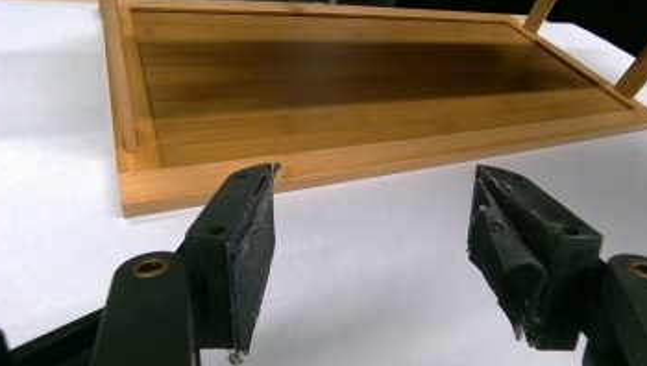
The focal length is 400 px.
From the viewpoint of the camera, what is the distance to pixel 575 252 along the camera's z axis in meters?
0.069

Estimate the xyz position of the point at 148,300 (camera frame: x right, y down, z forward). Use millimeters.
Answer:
(-26, 18, 62)

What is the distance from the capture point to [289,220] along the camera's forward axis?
207mm

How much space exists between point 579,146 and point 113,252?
0.336 m

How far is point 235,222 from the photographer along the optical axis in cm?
7.6

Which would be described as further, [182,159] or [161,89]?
[161,89]

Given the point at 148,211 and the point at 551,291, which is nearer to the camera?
the point at 551,291

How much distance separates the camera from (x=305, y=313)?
0.567 ft

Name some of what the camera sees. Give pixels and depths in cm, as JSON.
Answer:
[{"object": "wooden shoe rack", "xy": [365, 93], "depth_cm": 30.1}]

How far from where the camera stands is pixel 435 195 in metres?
0.242

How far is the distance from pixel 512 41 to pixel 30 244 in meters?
0.474

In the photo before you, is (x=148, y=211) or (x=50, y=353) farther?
(x=148, y=211)

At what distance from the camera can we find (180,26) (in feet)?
1.043

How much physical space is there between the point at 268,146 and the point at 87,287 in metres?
0.115

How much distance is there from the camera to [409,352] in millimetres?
169

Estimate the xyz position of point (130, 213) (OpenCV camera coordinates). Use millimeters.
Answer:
(-89, 14, 189)

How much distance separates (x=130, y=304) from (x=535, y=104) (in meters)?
0.367

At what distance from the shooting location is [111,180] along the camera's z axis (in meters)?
0.204
